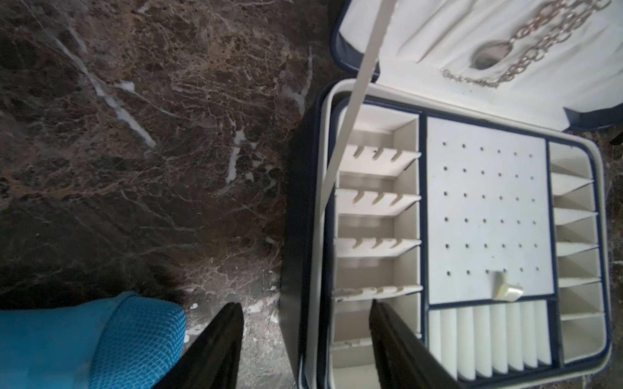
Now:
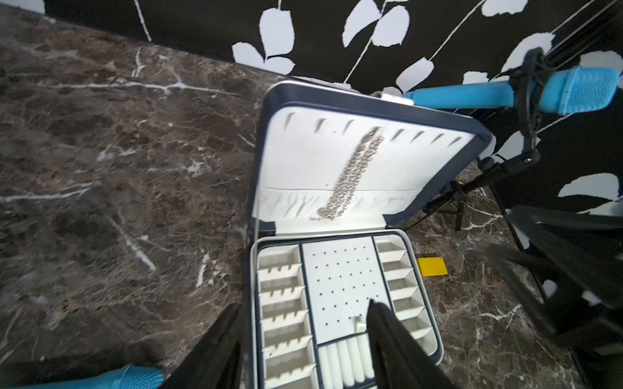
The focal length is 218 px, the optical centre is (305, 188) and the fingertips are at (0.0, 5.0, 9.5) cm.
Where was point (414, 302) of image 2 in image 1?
[582, 271]
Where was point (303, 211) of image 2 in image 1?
[441, 48]
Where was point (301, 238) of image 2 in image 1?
[424, 107]
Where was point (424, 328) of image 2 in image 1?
[587, 312]
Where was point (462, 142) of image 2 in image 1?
out of view
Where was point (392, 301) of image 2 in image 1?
[557, 257]
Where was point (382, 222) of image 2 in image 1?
[563, 121]
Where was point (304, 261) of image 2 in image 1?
[425, 151]
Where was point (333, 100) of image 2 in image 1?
out of view
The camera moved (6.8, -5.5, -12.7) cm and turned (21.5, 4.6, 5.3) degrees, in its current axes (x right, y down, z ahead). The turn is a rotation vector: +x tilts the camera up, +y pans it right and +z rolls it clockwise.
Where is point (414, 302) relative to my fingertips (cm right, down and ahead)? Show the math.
Match in image 1: (582, 271)
Lens distortion: small
With the camera's turn undone = (582, 271) rotated by (-21.5, -4.6, -5.3) degrees = (602, 338)
Parallax in x = 602 - 414 = 188 px
Pixels from centre = 602 - 305 = 297 px
Depth = (focal length * move right - pixels from centre * move ahead) / parallax = (218 * 6.8 - 297 * (-12.7)) / 188 = (1482.4 - (-3771.9)) / 188 = 5254.3 / 188 = 27.9 cm
Right of the camera: about 13.9 cm
Down from the camera: about 13.7 cm
From the fingertips = (right, down, depth) - fingertips = (13.9, 13.7, 27.9) - (0.0, 5.0, 9.5) = (13.9, 8.7, 18.4) cm
If I closed now, would that point be between the fingertips? no
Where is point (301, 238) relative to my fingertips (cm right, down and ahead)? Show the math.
Match in image 1: (424, 107)
Lens distortion: small
With the camera's turn undone = (424, 107) rotated by (-21.5, -4.6, -5.3) degrees = (391, 185)
Parallax in x = 391 - 301 = 90 px
Pixels from centre = 391 - 305 = 86 px
Depth = (focal length * move right - pixels from centre * move ahead) / parallax = (218 * 6.8 - 86 * (-12.7)) / 90 = (1482.4 - (-1092.2)) / 90 = 2574.6 / 90 = 28.6 cm
Right of the camera: about -0.6 cm
Down from the camera: about 6.1 cm
From the fingertips = (right, down, depth) - fingertips = (-0.6, 6.1, 28.6) - (0.0, 5.0, 9.5) = (-0.6, 1.1, 19.1) cm
If I closed now, would that point be between the fingertips? no
